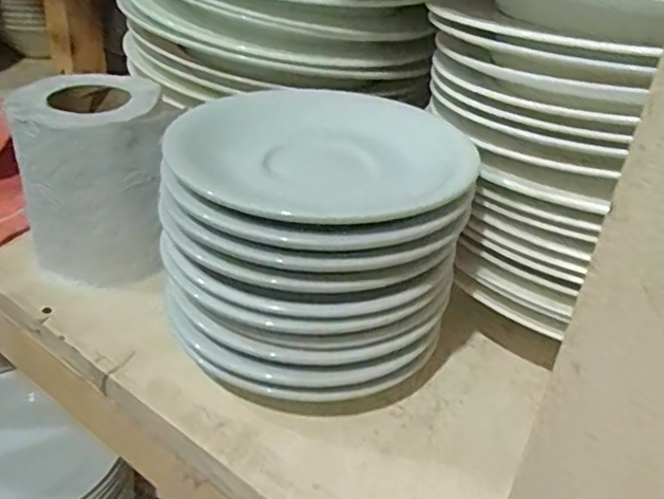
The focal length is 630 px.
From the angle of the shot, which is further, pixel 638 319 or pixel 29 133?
pixel 29 133

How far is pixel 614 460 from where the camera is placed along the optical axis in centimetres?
15.2

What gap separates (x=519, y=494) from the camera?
6.76 inches

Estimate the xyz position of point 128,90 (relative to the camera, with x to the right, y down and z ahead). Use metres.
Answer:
(-0.119, -0.093, 0.365)

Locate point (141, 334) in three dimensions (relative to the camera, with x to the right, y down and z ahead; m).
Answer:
(-0.100, 0.045, 0.329)

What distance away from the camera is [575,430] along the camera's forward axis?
0.506 feet

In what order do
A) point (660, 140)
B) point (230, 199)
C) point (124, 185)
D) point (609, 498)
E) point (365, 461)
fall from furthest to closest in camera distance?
1. point (124, 185)
2. point (365, 461)
3. point (230, 199)
4. point (609, 498)
5. point (660, 140)

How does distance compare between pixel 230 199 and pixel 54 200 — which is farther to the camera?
pixel 54 200

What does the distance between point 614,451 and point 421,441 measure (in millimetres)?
146

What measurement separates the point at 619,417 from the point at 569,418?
1.1 cm

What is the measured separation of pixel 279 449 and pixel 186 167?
128 mm

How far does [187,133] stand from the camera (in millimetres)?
283

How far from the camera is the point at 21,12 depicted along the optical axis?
2.260 ft

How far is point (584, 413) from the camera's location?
0.151 m

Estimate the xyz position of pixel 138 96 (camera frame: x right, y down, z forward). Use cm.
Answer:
(-11.0, -8.7, 35.7)

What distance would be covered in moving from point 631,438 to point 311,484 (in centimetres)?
14.9

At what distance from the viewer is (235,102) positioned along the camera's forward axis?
31.9cm

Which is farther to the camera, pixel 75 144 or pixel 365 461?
pixel 75 144

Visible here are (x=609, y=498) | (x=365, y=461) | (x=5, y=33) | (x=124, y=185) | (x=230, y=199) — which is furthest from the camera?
(x=5, y=33)

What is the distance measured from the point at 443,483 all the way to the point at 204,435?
0.105 metres

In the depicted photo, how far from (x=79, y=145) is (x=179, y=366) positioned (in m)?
0.124

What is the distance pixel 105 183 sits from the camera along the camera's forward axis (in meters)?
0.335

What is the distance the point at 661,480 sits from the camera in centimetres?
14.7
